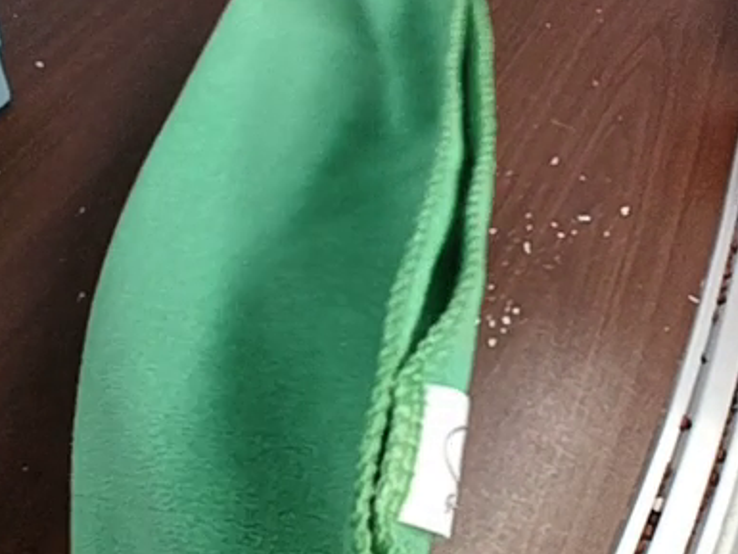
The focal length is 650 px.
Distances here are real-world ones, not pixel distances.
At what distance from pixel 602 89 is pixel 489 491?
0.944 ft

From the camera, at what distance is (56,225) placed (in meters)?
0.300

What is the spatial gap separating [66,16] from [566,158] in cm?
32.8

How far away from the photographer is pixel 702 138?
422 millimetres

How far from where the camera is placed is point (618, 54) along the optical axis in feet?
1.445

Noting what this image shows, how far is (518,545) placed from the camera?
0.277m

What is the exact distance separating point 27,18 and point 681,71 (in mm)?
474

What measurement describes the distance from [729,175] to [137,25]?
0.414 m

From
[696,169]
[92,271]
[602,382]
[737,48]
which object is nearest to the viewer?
[92,271]

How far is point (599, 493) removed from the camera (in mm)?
295

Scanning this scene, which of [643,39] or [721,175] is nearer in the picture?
[721,175]

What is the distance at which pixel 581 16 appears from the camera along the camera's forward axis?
0.452m

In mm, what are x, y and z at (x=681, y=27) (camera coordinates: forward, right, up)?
(479, 265, 215)

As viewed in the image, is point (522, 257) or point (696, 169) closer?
point (522, 257)

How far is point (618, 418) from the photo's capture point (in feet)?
1.031

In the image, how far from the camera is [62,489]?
0.250 metres

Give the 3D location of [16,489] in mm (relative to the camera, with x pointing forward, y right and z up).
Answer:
(244, -156, -92)

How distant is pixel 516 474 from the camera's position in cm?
29.2

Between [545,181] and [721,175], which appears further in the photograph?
[721,175]

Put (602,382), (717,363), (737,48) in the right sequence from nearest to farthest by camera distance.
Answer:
(602,382)
(717,363)
(737,48)

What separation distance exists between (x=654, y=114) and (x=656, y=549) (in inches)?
11.57

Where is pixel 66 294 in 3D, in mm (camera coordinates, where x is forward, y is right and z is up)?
(286, -145, -7)

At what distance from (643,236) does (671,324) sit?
0.058 metres
